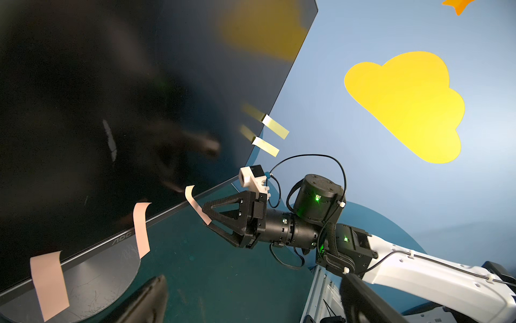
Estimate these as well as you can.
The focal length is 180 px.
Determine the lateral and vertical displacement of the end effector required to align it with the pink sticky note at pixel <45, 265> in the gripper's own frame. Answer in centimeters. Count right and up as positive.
-19.1, -5.4
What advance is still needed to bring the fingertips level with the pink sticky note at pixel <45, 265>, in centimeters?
5.0
